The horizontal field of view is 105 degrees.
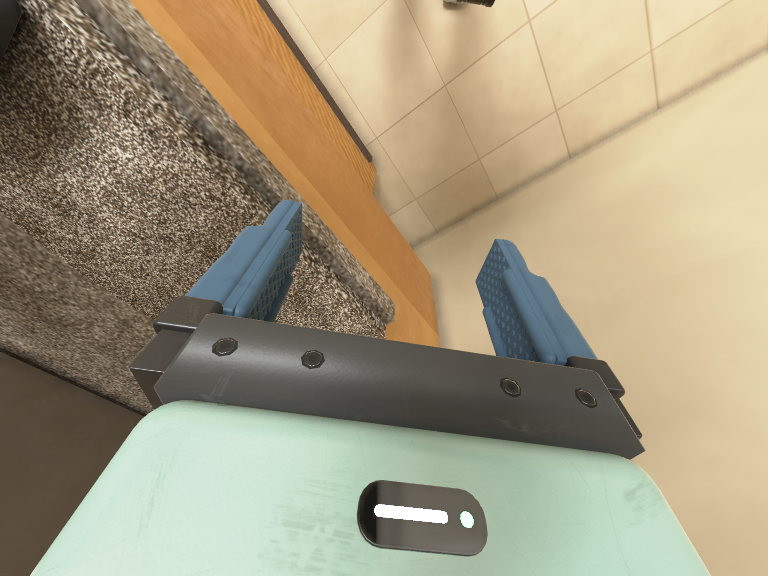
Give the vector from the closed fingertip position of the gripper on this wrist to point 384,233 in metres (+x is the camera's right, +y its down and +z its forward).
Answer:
(-0.004, -0.148, 0.771)

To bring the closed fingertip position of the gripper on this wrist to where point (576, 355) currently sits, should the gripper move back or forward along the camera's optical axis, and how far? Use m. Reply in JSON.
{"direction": "back", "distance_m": 0.062}

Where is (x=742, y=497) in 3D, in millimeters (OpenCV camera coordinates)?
(493, 288, 406)

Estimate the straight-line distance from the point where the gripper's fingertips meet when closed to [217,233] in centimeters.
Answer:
34.1

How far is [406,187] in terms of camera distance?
1.28m

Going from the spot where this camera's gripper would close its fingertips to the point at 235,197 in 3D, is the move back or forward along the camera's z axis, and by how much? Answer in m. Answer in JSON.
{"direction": "forward", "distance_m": 0.213}

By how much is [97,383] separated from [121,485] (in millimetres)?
863

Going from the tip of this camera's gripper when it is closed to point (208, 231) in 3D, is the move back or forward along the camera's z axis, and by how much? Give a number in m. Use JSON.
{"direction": "forward", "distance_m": 0.245}

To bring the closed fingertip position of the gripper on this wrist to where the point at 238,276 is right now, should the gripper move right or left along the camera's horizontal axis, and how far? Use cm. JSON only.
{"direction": "left", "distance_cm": 5.1}

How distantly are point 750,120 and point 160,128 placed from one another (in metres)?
1.36

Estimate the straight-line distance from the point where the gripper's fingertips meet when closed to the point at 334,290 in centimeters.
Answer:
31.4

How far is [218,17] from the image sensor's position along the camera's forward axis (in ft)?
2.03

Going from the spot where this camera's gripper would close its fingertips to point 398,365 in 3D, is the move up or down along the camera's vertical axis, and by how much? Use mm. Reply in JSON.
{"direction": "down", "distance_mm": 39}

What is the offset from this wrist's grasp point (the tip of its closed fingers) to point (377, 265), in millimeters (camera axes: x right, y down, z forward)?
(-23, -36, 606)

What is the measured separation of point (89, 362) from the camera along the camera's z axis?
1.955ft

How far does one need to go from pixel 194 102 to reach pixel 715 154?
1.22 meters

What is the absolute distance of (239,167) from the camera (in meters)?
0.38

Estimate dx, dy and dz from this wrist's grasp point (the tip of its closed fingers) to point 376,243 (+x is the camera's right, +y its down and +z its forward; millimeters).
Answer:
(-27, -102, 671)

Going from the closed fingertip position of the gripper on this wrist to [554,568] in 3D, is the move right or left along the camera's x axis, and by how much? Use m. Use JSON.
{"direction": "right", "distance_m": 0.018}

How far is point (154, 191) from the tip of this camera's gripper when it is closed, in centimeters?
37.2
